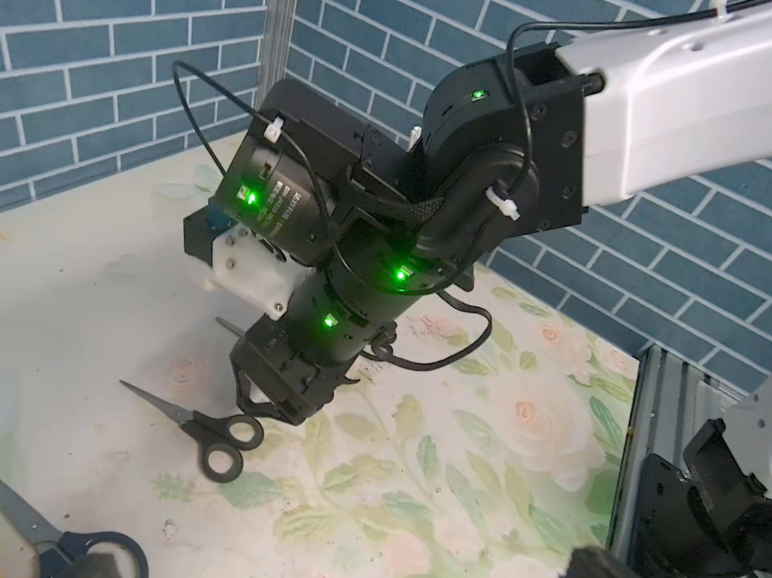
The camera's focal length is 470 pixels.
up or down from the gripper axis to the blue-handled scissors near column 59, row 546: down
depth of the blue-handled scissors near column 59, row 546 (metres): 0.324
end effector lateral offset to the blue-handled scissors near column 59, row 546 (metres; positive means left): 0.195
